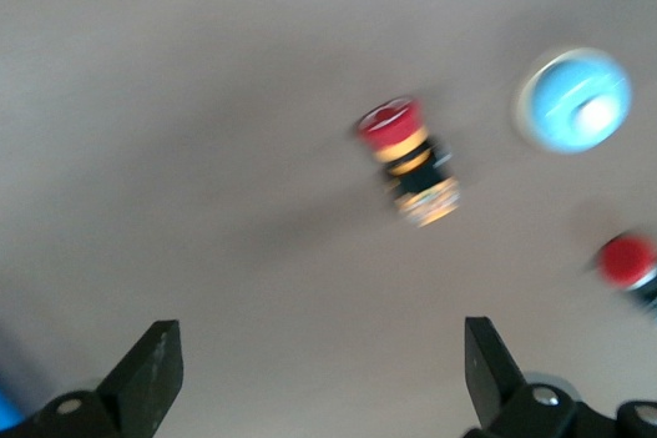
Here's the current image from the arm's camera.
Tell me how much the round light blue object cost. I can't tell its price from the photo.
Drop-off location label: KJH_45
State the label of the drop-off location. The drop-off location label is KJH_45.
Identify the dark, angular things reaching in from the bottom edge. The robot gripper's fingers
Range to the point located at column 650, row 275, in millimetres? Approximately 334mm
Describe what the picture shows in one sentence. A blurry view of a pale grey surface shows a few small colourful objects, with two black gripper fingers at the bottom edge.
